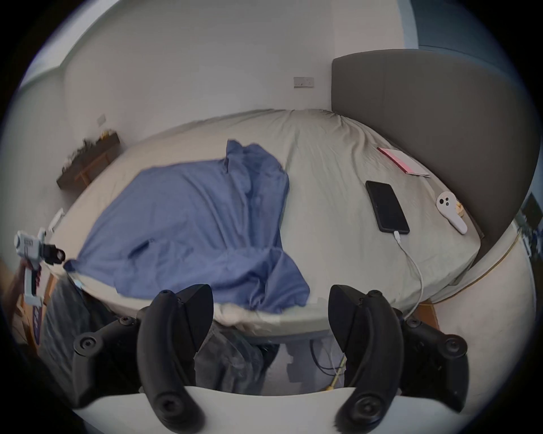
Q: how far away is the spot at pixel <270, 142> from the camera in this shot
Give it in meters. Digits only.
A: 0.577
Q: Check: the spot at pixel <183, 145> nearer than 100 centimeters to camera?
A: yes
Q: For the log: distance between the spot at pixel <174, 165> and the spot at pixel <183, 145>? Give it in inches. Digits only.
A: 10.2
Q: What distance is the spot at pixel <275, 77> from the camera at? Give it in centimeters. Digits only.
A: 99.0
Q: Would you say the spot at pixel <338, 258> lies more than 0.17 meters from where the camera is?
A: yes
